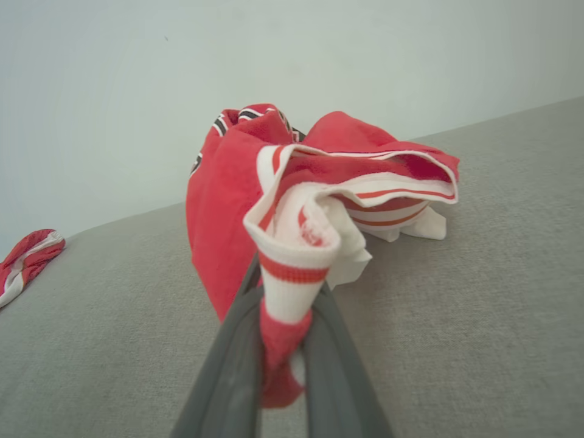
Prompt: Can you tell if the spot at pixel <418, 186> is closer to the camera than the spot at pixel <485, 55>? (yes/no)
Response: Yes.

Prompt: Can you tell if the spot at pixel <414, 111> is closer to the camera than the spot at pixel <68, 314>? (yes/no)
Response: No.

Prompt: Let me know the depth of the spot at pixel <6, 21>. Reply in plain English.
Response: That's 569 mm.

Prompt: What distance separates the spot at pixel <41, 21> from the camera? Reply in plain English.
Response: Approximately 562 mm.

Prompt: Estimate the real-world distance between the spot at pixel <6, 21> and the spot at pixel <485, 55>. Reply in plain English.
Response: Looks like 867 mm.

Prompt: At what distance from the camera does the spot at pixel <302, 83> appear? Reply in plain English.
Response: The camera is 546 mm from the spot at pixel <302, 83>.

